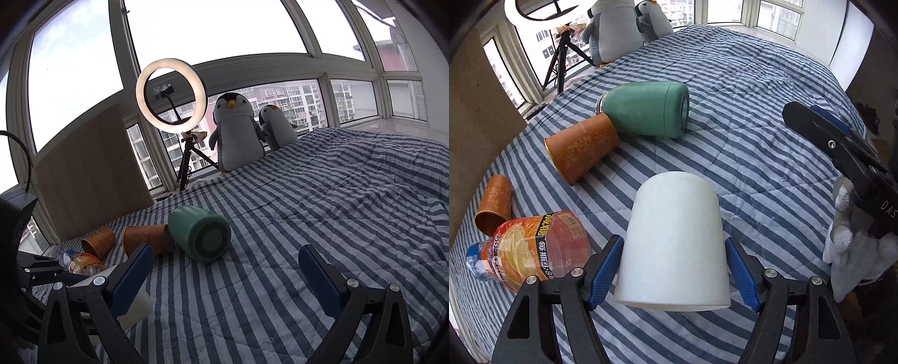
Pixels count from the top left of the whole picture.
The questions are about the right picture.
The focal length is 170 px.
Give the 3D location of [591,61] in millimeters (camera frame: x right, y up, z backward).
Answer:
(-262, 409, -381)

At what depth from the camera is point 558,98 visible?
30.7cm

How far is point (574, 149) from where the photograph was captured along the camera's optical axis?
6.60 inches

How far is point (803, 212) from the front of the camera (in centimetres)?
17.4

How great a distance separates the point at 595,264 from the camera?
80 millimetres

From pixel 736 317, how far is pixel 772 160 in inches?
7.98

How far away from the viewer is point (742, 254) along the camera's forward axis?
90 millimetres

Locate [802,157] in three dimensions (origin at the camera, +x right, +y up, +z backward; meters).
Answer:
(0.199, 0.053, -0.212)

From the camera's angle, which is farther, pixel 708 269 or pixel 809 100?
pixel 809 100

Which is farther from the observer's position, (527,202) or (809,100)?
(809,100)

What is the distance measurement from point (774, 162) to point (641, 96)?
0.194 meters

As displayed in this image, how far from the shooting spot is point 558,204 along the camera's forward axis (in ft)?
0.636

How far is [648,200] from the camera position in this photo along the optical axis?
111 mm

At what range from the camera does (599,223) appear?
182 millimetres

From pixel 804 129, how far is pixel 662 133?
16.3 centimetres

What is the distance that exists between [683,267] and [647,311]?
0.100m

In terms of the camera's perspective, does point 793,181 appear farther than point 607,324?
Yes
